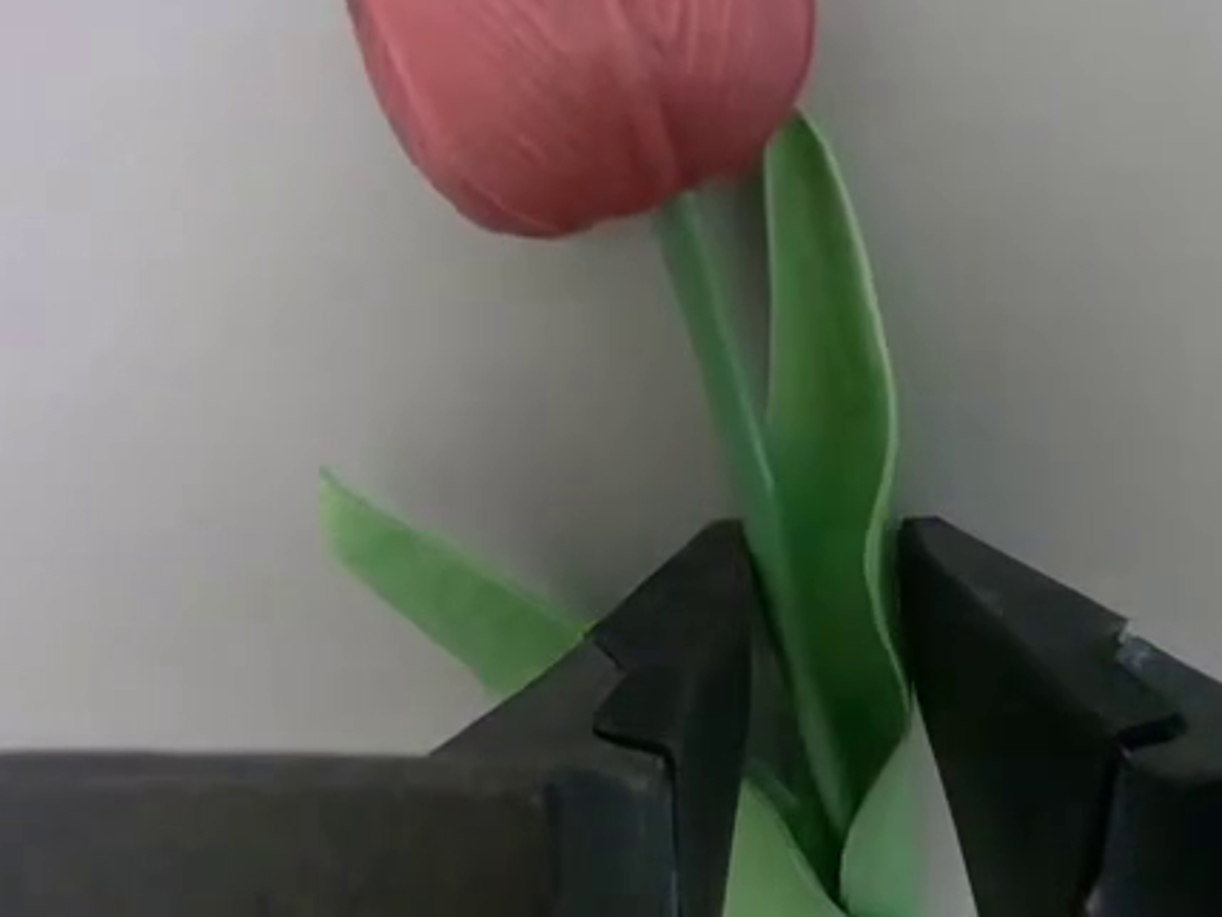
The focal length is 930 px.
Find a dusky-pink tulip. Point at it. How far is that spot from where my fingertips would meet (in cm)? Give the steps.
Where the fingertips would meet: at (821, 575), depth ≈ 11.0 cm
Dusky-pink tulip: at (588, 18), depth ≈ 6.9 cm
Ahead = object depth - fingertip depth = 6.9 - 11.0 = -4.1 cm
Right of the fingertips ≈ -2.1 cm
Down from the fingertips ≈ -4.9 cm
Total distance = √(ahead² + right² + down²) = √((-4.1)² + (-2.1)² + (-4.9)²) = 6.7 cm
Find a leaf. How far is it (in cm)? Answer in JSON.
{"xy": [485, 619], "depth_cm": 9.4}
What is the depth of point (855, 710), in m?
0.10
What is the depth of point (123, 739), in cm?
10.4
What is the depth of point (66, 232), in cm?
8.9
